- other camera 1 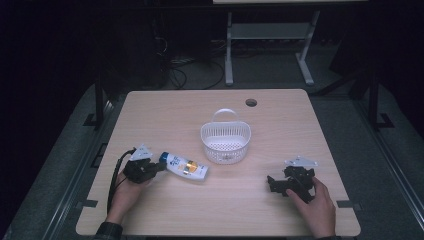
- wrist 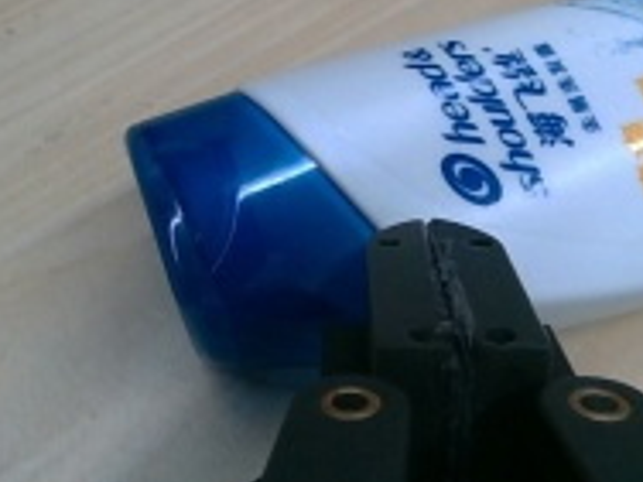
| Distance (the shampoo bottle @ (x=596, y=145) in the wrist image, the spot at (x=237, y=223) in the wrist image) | 59 millimeters |
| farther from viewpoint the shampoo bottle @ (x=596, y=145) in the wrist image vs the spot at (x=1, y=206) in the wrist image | the spot at (x=1, y=206) in the wrist image |
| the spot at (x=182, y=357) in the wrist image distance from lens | 136 millimeters |
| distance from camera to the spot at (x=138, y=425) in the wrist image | 130 millimeters |
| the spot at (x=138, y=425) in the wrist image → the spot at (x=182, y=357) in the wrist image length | 14 millimeters |
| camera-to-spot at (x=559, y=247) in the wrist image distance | 118 millimeters |
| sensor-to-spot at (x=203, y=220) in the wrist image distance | 114 millimeters |
